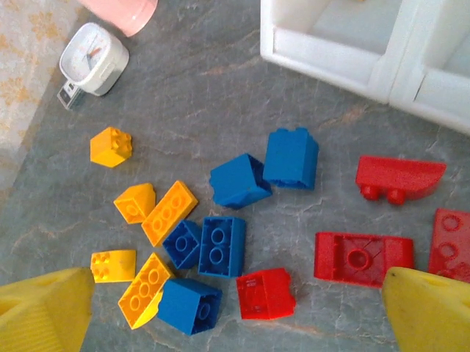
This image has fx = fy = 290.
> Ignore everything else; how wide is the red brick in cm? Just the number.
3.1
